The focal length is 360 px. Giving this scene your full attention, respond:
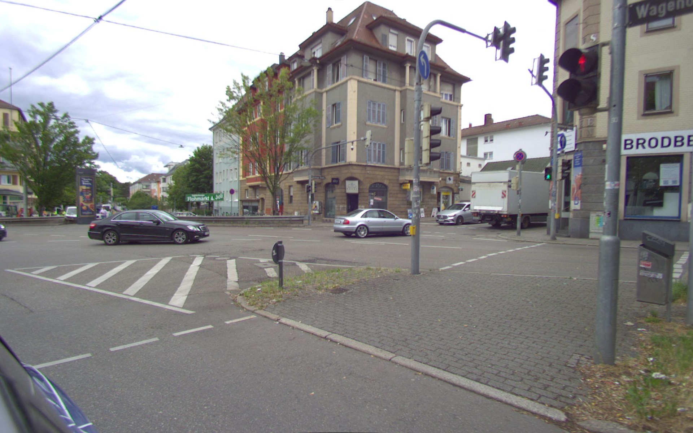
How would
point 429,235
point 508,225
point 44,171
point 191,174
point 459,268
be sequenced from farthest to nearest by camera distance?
point 191,174 > point 44,171 > point 508,225 > point 429,235 > point 459,268

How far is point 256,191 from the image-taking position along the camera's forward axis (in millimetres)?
46189

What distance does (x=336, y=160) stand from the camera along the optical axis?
3099cm

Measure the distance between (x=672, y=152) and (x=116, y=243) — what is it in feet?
74.0

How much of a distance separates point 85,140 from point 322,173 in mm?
23440

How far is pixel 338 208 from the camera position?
2998cm

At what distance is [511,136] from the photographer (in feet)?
187

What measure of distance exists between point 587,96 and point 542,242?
12904 millimetres

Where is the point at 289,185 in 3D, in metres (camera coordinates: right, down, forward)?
(-5.41, -3.02, 37.67)

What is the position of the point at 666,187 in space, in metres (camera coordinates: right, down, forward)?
(14.44, -1.19, 16.01)

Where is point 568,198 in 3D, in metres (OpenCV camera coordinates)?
(11.02, -0.80, 17.46)

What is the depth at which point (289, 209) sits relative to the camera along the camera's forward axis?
123ft

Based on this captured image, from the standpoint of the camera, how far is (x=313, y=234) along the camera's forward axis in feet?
66.4

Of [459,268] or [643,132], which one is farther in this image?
[643,132]

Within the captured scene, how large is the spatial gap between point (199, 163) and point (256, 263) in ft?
200

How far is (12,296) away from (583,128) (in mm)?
19567

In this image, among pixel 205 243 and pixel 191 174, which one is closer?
pixel 205 243

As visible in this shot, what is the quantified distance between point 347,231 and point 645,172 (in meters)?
15.4

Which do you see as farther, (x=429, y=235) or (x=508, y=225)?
(x=508, y=225)

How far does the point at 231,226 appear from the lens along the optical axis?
26.3m

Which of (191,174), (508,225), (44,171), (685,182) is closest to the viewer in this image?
(685,182)

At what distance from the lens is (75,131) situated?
34460mm

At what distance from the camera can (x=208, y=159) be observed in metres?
66.0
